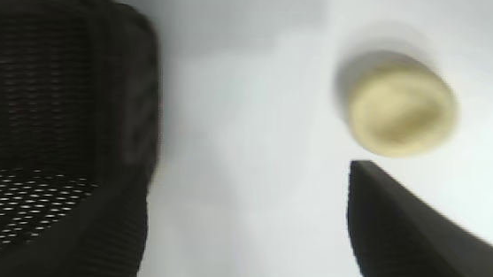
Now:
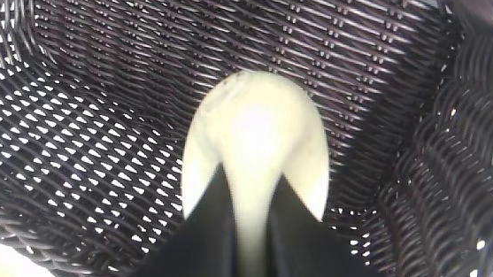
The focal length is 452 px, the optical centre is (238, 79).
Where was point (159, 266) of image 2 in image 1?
on the gripper
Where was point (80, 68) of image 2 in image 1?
out of view
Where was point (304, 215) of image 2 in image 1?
on the gripper
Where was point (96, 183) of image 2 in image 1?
out of view
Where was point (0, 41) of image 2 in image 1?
out of view
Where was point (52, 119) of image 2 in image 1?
out of view
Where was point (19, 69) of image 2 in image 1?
out of view
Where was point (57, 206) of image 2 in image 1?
out of view
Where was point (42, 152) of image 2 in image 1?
out of view
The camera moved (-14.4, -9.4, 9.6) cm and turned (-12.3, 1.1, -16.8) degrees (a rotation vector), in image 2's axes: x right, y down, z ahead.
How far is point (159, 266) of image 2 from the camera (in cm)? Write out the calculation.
Match in image 1: it moves with the camera, so can't triangulate
Depth ≈ 7.3 cm
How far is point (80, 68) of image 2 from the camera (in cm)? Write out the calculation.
Match in image 1: out of view, so can't triangulate
Depth ≈ 26.5 cm
